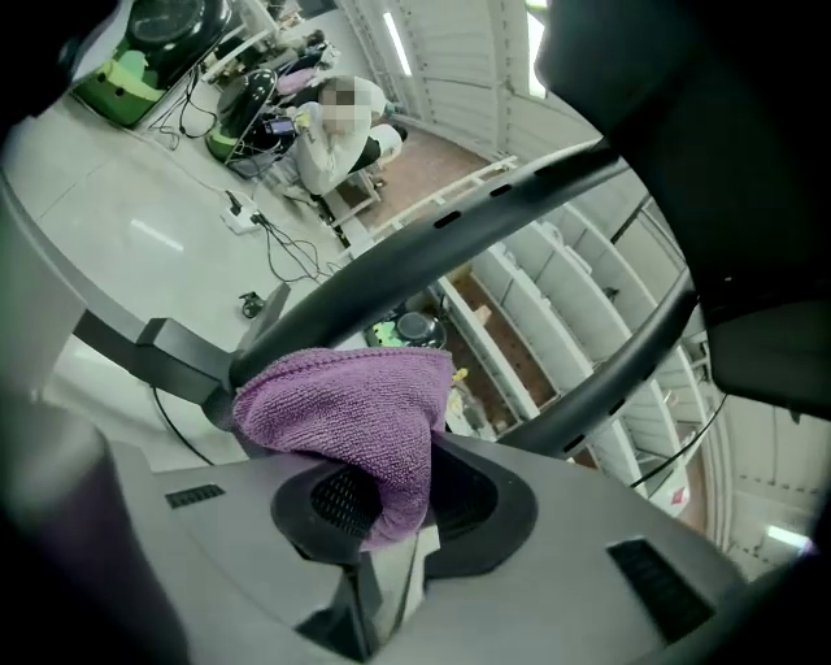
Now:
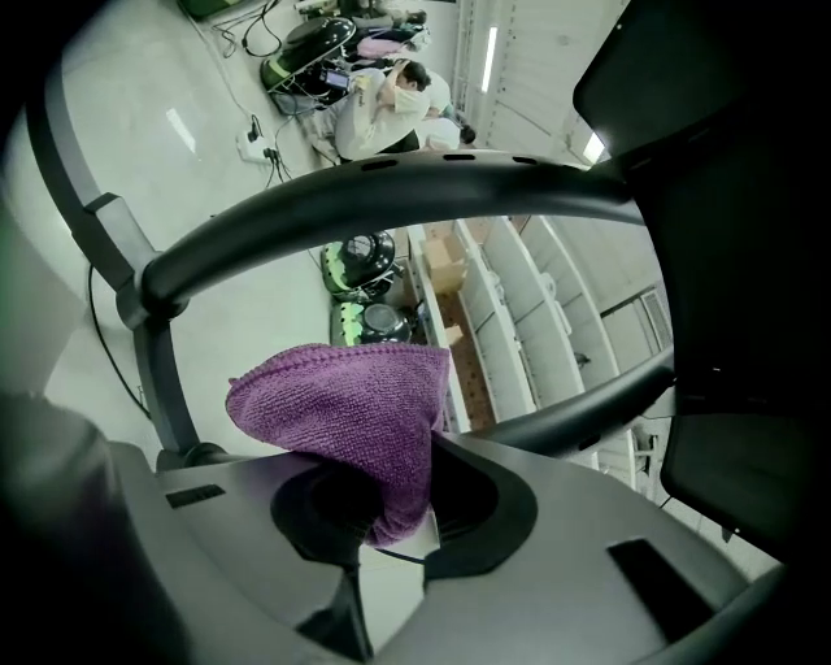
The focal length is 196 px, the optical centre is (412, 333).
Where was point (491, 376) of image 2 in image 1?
[531, 340]
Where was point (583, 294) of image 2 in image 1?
[588, 228]
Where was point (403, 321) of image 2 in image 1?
[434, 321]
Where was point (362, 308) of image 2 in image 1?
[394, 323]
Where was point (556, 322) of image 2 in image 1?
[574, 266]
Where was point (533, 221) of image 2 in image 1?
hidden
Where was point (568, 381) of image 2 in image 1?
[604, 318]
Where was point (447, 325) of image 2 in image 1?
[473, 308]
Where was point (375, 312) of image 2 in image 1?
[406, 322]
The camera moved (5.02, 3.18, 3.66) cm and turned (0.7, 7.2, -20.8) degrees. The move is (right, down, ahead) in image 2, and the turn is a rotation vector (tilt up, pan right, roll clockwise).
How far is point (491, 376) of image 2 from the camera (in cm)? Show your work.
Match in image 1: (531, 340)
Lens distortion: too large to triangulate
Depth by eye ≈ 157.7 cm
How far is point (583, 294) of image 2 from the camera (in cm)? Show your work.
Match in image 1: (588, 228)
Lens distortion: too large to triangulate
Depth by eye ≈ 127.7 cm
